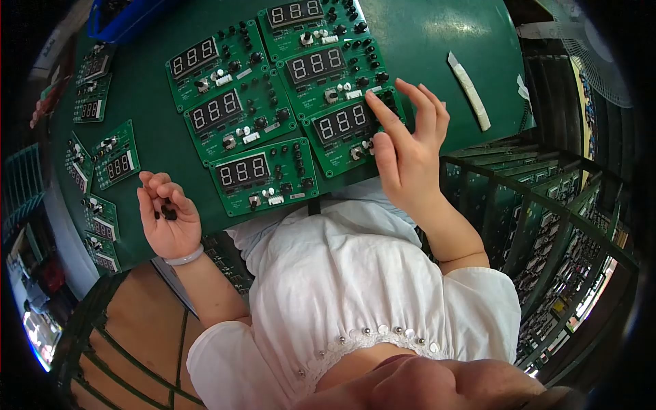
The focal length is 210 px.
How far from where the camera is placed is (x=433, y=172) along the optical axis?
0.21 metres

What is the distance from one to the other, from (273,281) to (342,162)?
169 millimetres

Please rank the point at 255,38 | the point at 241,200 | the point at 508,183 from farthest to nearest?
1. the point at 508,183
2. the point at 241,200
3. the point at 255,38

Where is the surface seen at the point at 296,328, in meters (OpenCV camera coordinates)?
(-0.033, 0.132, 0.204)

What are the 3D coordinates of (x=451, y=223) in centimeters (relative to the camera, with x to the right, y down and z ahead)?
(17.2, 2.0, 25.1)

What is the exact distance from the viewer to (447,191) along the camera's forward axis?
68.1 centimetres

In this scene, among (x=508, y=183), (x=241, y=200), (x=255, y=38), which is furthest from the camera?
(x=508, y=183)

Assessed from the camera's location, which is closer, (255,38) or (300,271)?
(255,38)

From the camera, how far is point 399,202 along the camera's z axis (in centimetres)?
22.8

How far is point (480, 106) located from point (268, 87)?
30.5 centimetres

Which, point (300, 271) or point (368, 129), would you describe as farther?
point (300, 271)

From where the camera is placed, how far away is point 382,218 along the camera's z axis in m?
0.43

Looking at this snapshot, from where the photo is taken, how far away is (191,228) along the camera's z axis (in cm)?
22.8

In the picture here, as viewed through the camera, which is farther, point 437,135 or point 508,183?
point 508,183

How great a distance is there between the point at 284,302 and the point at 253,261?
0.25 meters

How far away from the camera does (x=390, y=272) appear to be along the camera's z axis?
241 mm

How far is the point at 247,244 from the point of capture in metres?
0.48

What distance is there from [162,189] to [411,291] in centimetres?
28.1

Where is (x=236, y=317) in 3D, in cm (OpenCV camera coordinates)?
(-16.6, 20.1, 32.9)

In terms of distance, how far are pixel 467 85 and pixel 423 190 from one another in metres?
0.19

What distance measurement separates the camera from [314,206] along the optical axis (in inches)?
16.58

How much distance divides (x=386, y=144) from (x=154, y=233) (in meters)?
0.28

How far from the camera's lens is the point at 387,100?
0.718 ft
